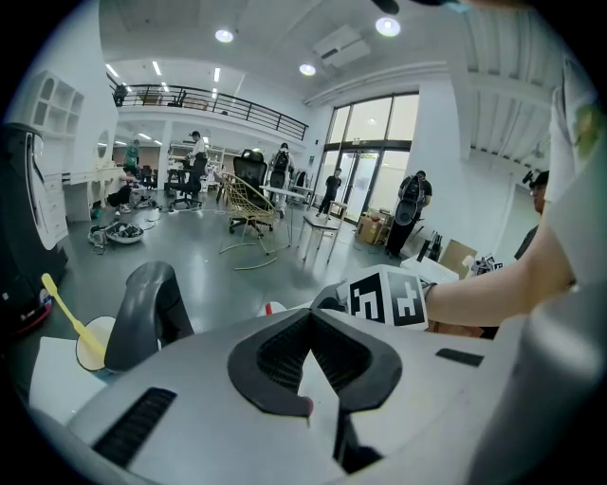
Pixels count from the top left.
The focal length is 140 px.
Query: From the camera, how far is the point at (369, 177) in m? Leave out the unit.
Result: 3.73
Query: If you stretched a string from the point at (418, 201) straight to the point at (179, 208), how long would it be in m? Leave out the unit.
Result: 3.84
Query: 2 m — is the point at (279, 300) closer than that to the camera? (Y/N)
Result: Y
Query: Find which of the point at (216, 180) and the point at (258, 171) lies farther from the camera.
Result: point at (216, 180)
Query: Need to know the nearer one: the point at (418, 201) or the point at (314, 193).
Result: point at (418, 201)
